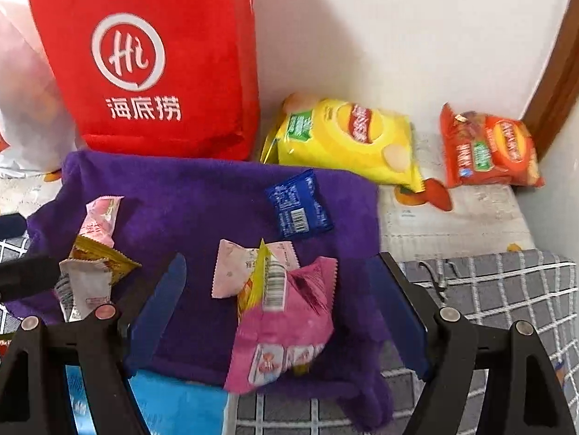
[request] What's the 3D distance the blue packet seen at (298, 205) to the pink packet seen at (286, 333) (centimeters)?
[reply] Just about 13.4 centimeters.
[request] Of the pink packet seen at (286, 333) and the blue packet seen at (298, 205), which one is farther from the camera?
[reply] The blue packet lies farther out.
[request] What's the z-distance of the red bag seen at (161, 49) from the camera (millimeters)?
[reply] I'd say 224 millimeters.
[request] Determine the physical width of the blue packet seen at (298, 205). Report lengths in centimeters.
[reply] Approximately 4.2 centimeters.
